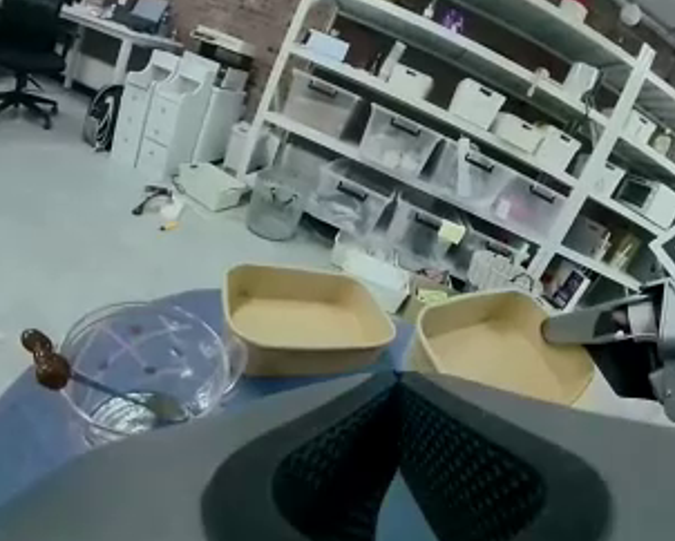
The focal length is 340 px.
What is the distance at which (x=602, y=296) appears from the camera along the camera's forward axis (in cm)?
237.1

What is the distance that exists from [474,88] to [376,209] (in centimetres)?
87.9

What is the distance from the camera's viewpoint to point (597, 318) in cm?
23.3

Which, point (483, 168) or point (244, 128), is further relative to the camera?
point (244, 128)

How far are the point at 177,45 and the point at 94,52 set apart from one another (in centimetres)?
105.7

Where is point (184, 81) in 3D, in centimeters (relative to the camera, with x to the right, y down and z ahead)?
(-98.9, -112.8, 184.3)

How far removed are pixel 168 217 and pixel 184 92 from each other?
2.828ft

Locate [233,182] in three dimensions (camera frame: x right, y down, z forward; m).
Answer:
(-0.641, -0.521, 1.995)

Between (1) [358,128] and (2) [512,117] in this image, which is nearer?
(2) [512,117]

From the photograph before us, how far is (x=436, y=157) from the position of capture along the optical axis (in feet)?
5.802

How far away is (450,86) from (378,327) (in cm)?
228.8

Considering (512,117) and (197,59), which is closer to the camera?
(512,117)

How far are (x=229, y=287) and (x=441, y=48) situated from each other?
217.5cm

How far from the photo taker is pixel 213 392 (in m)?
0.204

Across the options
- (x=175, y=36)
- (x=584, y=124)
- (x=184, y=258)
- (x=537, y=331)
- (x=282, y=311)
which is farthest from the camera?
(x=175, y=36)

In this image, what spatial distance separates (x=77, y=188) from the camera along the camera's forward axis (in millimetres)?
1501

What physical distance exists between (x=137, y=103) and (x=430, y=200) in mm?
1944

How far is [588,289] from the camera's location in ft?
8.232

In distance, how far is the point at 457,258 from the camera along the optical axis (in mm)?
1984

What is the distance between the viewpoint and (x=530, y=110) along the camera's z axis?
77.09 inches

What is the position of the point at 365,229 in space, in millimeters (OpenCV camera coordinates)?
(161, -241, 1961)

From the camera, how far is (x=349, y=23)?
2.010 m

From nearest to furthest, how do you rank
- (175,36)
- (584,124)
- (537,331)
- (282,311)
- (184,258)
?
(537,331) → (282,311) → (184,258) → (584,124) → (175,36)
